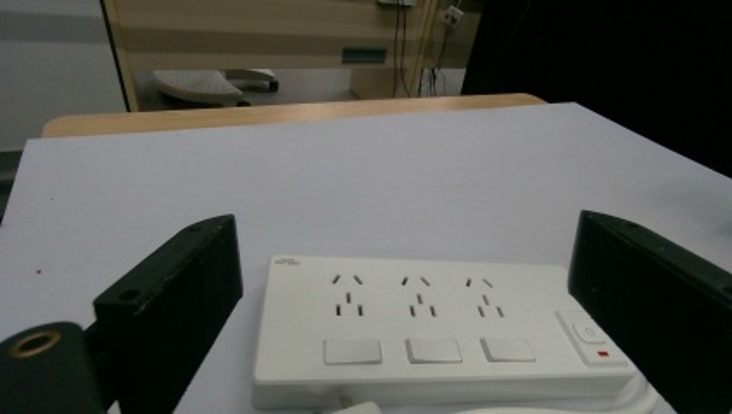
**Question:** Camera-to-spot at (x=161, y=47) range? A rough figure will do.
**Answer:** About 1352mm

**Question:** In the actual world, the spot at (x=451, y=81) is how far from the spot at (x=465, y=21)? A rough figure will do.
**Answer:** About 289mm

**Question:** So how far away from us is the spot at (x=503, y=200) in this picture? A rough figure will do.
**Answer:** About 382mm

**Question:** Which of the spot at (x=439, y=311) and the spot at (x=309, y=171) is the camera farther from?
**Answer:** The spot at (x=309, y=171)

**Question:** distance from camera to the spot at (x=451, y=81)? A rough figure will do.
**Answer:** About 1935mm

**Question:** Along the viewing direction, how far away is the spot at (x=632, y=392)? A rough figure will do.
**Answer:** About 225mm

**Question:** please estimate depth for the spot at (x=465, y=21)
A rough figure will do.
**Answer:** About 1759mm

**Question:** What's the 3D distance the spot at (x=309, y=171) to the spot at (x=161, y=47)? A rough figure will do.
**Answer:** About 1315mm

